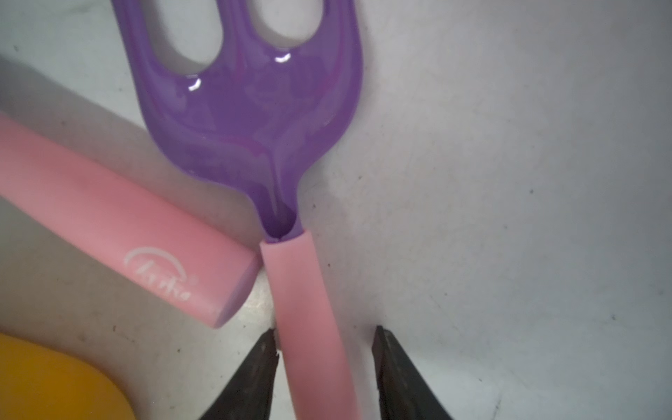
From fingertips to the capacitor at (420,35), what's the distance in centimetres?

Not found

